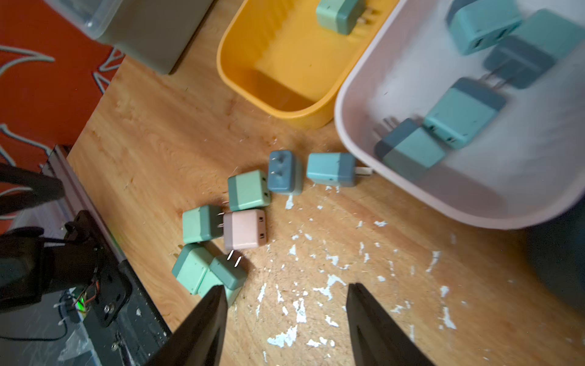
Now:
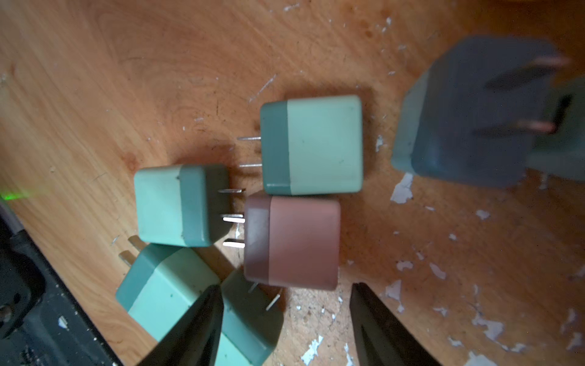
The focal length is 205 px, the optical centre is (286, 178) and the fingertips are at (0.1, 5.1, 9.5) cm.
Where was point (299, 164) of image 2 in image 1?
[241, 197]
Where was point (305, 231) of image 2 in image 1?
[244, 221]
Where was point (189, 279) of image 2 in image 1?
[203, 256]
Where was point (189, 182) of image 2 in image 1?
[203, 211]
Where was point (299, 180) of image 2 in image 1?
[241, 203]
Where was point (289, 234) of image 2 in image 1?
[239, 223]
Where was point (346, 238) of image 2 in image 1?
[270, 229]
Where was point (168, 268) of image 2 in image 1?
[194, 252]
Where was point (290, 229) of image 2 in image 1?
[239, 221]
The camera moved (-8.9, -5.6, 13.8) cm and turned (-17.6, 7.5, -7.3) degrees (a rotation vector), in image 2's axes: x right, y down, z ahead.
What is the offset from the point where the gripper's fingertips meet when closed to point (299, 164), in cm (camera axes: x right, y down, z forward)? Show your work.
In image 1: (241, 197)
Lens distortion: small
Without the rotation = (241, 197) rotated by (17.6, -7.5, 7.3) degrees = (212, 125)
Disparity in x = 212 - 299 = -87 px
Pixels from centre = 212 - 286 = -74 px
Depth = (focal length * move right - pixels from centre * move ahead) / disparity = (205 * (-8.9) - (-74) * 13.8) / (-87) = (-1824.5 - (-1021.2)) / (-87) = -803.3 / (-87) = 9.2 cm
Right of the camera = (x - centre x) * depth / focal length = (299 - 286) * 9.2 / 205 = 0.6 cm
Down from the camera = (y - centre y) * depth / focal length = (164 - 178) * 9.2 / 205 = -0.6 cm
Offset = (right, down, depth) - fingertips = (0.6, -0.6, 9.2) - (0.1, 5.1, 9.5) = (0.5, -5.7, -0.3) cm
Between the fingers? no
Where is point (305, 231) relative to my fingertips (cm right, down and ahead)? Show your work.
In image 1: (244, 221)
Lens distortion: small
Without the rotation = (244, 221) rotated by (17.6, -7.5, 7.3) degrees = (214, 150)
Disparity in x = 214 - 305 = -91 px
Pixels from centre = 214 - 286 = -72 px
Depth = (focal length * move right - pixels from centre * move ahead) / disparity = (205 * (-8.9) - (-72) * 13.8) / (-91) = (-1824.5 - (-993.6)) / (-91) = -830.9 / (-91) = 9.1 cm
Right of the camera ≈ 0.8 cm
Down from the camera ≈ 2.2 cm
Offset = (right, down, depth) - fingertips = (0.8, 2.2, 9.1) - (0.1, 5.1, 9.5) = (0.7, -2.9, -0.4) cm
Between the fingers? no
